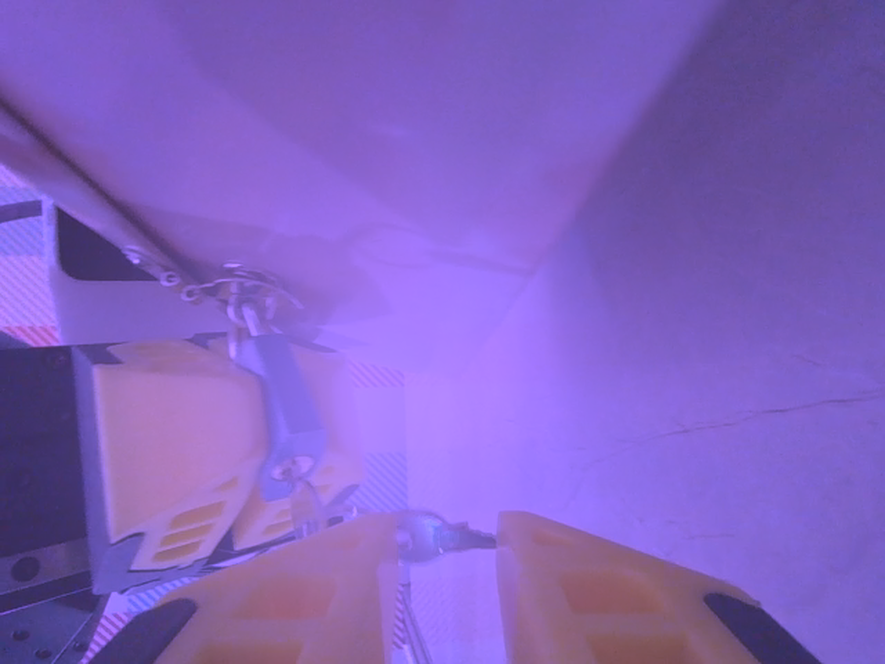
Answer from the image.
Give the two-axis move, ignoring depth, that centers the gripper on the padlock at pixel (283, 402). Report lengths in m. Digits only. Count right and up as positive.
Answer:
-0.029, 0.017
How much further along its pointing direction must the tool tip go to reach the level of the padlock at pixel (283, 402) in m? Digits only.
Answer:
0.016
